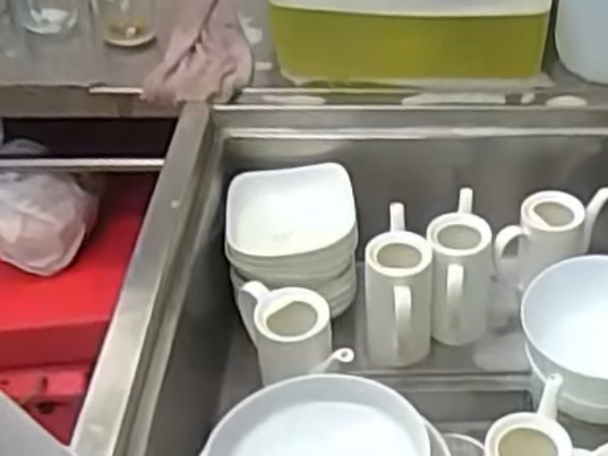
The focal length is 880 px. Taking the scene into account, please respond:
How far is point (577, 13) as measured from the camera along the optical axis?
3.468 feet

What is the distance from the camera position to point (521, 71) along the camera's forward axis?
1068mm

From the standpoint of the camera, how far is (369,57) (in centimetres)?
109.1

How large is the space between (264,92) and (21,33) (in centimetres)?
37.0

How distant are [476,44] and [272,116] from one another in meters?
0.264

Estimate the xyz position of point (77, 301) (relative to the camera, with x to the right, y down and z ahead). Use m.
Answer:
(-0.305, 0.101, 1.281)

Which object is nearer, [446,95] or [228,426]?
[228,426]

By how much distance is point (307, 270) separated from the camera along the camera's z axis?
102.0 centimetres

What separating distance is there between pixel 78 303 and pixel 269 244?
34.9cm

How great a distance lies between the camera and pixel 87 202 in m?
1.325

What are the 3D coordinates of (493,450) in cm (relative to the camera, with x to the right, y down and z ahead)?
(16.7, 19.6, 75.5)

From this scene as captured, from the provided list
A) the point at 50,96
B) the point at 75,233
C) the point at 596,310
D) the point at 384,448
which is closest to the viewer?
the point at 384,448

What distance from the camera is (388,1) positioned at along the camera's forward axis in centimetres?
103.0

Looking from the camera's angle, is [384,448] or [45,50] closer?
[384,448]

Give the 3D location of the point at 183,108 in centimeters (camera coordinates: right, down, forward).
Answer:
(-14.1, -14.5, 111.4)

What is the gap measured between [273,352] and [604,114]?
0.512 meters

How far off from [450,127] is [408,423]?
1.365 feet

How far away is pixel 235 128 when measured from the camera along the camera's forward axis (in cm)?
110.0

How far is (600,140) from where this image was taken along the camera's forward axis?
1066 mm

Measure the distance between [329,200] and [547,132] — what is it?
289 millimetres

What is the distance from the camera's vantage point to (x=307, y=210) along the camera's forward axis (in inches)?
42.00

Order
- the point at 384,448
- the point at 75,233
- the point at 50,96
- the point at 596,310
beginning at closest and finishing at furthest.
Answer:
the point at 384,448 → the point at 596,310 → the point at 50,96 → the point at 75,233

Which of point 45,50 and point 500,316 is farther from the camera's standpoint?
point 45,50
